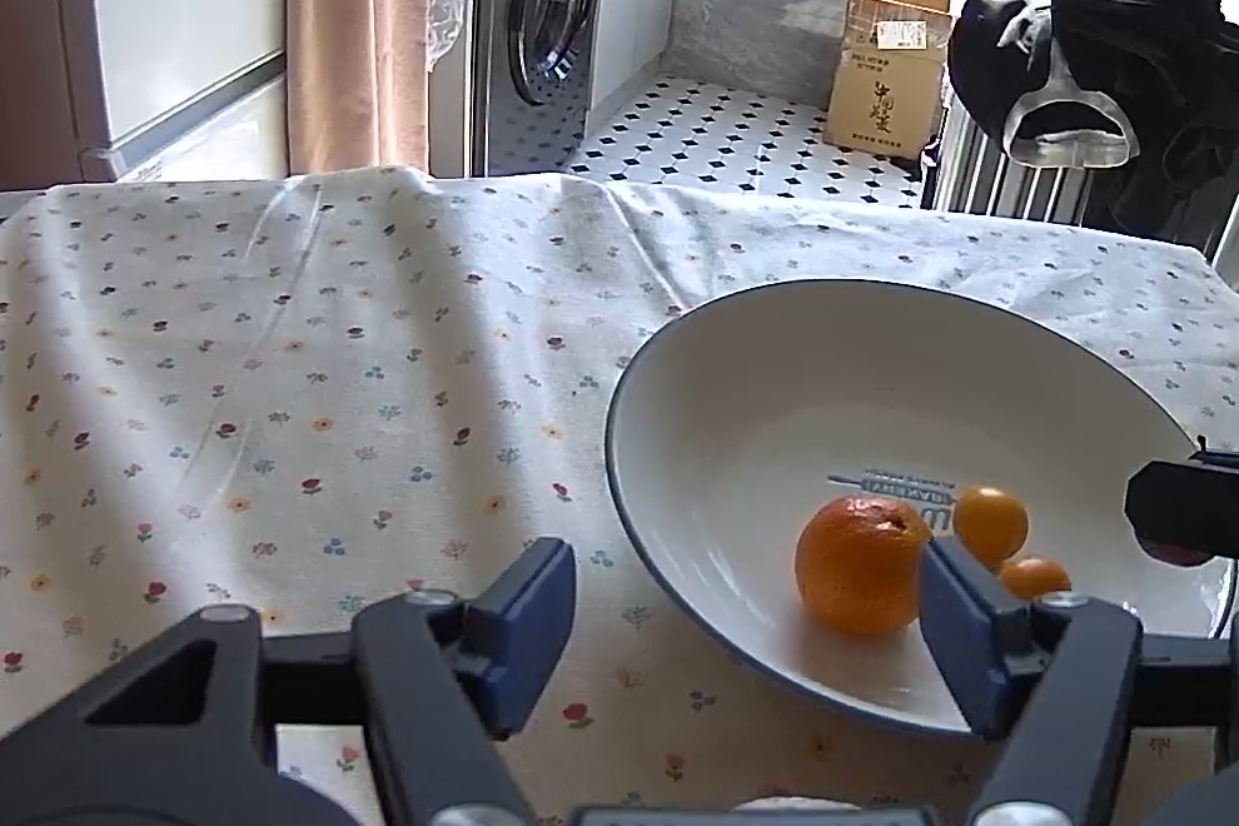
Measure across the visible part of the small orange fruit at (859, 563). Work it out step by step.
True size ≈ 3.9 cm
Opposite edges: (847, 632), (871, 497)
Apparent size = √((871 − 847)² + (632 − 497)²) = 137 px
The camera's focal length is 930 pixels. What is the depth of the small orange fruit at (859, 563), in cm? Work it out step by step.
Distance from the camera = focal length × true size / apparent size = 930 × 3.9 / 137 = 26.5 cm
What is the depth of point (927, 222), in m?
0.518
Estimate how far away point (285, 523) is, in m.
0.263
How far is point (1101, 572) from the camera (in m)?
0.291
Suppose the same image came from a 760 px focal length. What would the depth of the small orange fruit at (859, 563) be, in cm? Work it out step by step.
Distance from the camera = focal length × true size / apparent size = 760 × 3.9 / 137 = 21.6 cm
